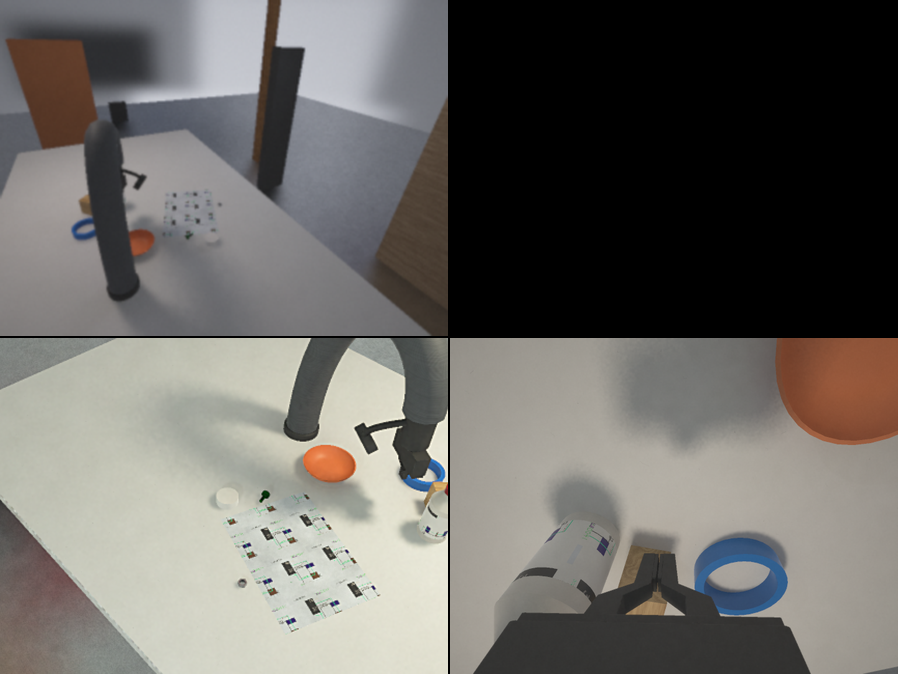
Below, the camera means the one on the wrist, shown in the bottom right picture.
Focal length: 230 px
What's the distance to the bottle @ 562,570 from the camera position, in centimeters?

approx. 16.2 cm

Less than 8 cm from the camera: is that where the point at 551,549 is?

no

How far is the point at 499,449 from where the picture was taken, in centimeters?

approx. 19.6 cm

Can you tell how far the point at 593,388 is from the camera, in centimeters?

approx. 16.8 cm

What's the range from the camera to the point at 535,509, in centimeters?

approx. 22.7 cm

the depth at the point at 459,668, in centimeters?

approx. 41.9 cm

